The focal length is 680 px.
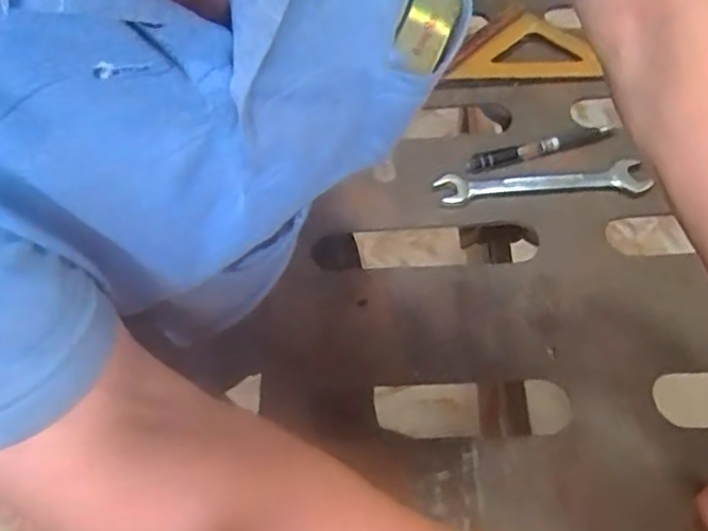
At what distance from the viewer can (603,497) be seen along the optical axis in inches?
18.03

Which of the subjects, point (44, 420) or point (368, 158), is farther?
point (368, 158)

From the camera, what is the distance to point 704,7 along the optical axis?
33.1 centimetres

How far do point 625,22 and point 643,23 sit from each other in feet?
0.04

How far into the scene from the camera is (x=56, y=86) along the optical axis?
0.702 feet

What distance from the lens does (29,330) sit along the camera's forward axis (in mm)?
231

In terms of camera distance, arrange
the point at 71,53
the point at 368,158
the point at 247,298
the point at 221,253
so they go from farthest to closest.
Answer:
the point at 247,298
the point at 368,158
the point at 221,253
the point at 71,53

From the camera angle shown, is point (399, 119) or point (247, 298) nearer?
point (399, 119)

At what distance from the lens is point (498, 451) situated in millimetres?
475

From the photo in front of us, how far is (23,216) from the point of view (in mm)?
233

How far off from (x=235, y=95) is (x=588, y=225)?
0.41 metres

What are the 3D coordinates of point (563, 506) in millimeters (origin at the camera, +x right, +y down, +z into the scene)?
(141, 162, 458)

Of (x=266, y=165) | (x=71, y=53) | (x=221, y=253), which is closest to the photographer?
(x=71, y=53)

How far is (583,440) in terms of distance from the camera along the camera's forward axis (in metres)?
0.48

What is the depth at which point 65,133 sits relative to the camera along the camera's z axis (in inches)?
8.88

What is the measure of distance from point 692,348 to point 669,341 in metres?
0.02

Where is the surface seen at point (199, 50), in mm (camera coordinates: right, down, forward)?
(-53, -74, 233)

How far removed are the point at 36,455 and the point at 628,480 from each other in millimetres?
379

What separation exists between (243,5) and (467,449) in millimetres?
347

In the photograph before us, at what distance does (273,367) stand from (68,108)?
344mm

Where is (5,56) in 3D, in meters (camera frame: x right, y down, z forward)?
(-0.102, -0.061, 0.199)

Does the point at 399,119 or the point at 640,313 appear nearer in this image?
the point at 399,119

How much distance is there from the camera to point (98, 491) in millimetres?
254
